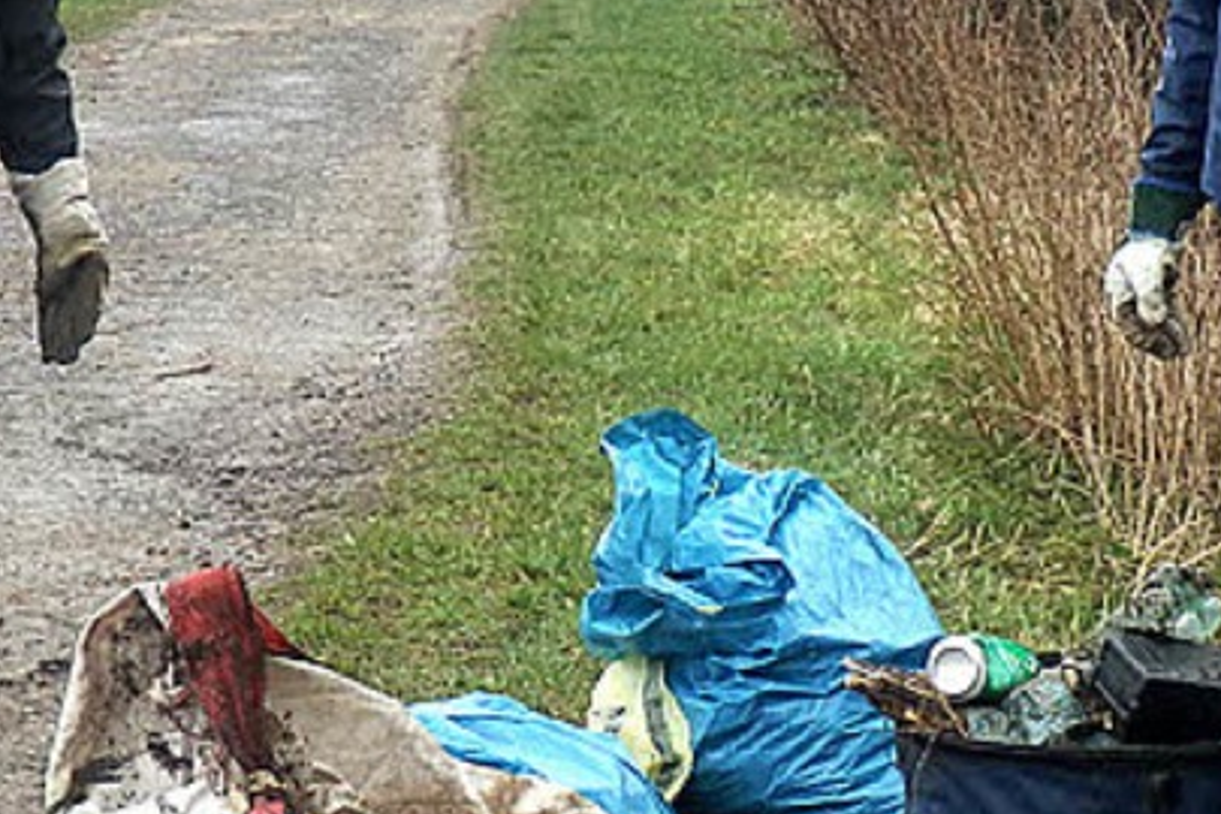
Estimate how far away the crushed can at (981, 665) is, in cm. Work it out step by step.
Edges: (923, 671), (1040, 666)
Real size ~ 16.2 cm
Apparent size = sqrt((1040 - 923)**2 + (671 - 666)**2) = 117 px
Focal length ~ 2950 px
Distance from the camera = focal length * real size / apparent size = 2950 * 16.2 / 117 = 408.5 cm
